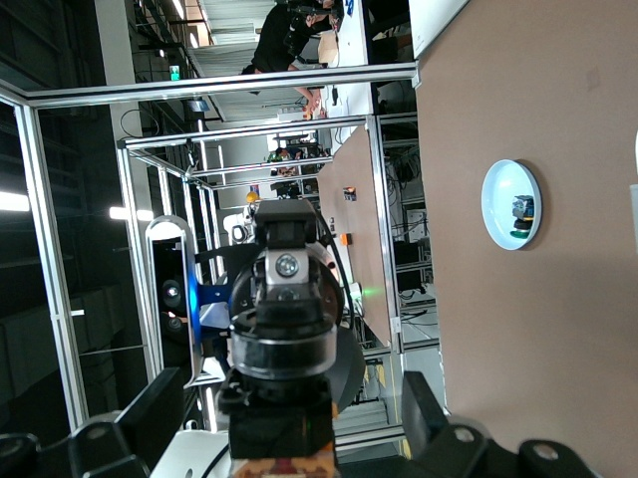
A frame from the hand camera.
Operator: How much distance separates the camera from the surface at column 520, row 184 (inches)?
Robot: It's 29.1 in away.
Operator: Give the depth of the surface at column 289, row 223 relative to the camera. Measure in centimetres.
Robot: I'd say 17.3 cm.
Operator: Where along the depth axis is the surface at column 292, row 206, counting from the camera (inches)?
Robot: Maybe 7.4 in.
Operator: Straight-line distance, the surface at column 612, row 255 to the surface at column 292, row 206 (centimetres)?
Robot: ~58.8 cm
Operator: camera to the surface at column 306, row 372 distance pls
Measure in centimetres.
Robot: It's about 14.3 cm away.
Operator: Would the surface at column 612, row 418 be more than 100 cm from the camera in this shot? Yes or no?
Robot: No
